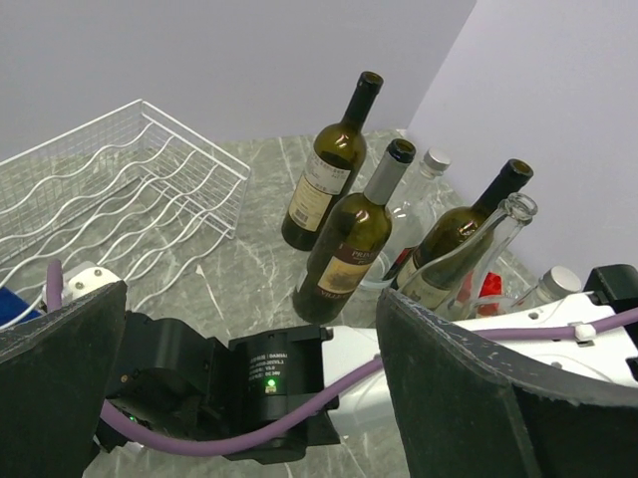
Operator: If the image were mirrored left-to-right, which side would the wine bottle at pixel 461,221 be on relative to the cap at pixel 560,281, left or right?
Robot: right
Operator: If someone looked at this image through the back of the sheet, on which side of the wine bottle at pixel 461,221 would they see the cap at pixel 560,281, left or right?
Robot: left
